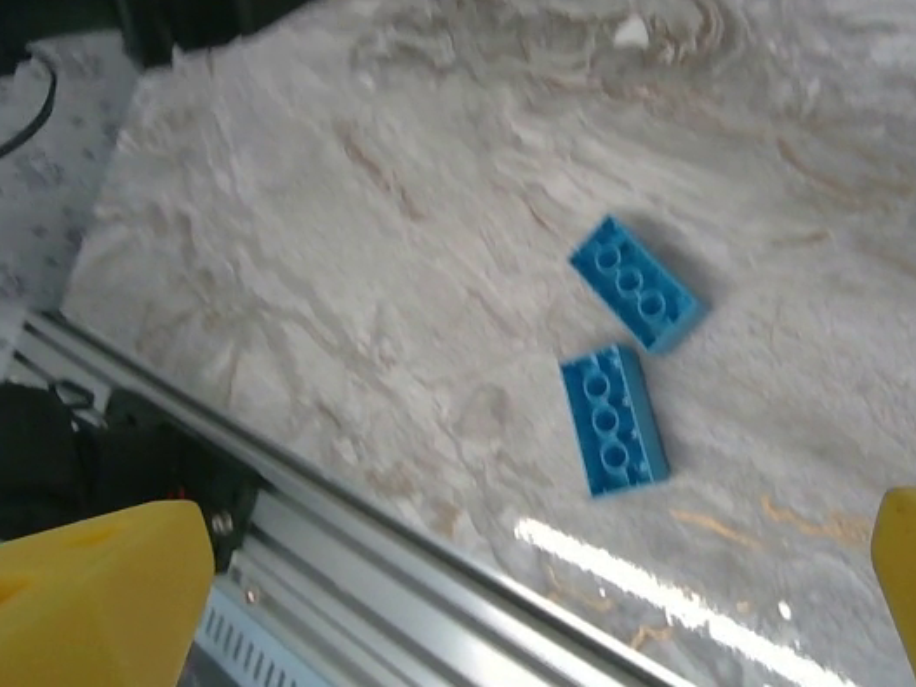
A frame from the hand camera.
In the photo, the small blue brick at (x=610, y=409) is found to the right of the gripper.
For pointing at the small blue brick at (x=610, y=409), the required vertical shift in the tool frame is down.
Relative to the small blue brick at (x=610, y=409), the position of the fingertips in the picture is lower.
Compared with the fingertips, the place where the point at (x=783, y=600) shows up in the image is lower.
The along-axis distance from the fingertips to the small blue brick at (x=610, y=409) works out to 18.0 centimetres.
